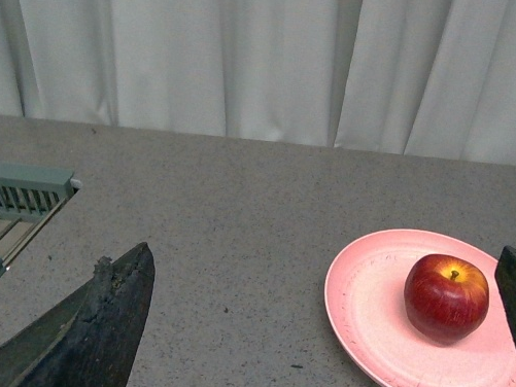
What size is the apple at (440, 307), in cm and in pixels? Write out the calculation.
Actual size ≈ 8.3 cm
Edge pixels: (426, 337), (464, 260)
Size in the image = √((464 − 426)² + (337 − 260)²) = 86 px
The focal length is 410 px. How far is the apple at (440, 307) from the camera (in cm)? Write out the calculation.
Distance from the camera = focal length × actual size / size in the image = 410 × 8.3 / 86 = 39.6 cm
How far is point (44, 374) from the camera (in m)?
0.062
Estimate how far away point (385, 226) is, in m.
0.567
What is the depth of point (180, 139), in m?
0.737
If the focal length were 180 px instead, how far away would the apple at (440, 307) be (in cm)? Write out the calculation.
Distance from the camera = focal length × actual size / size in the image = 180 × 8.3 / 86 = 17.4 cm
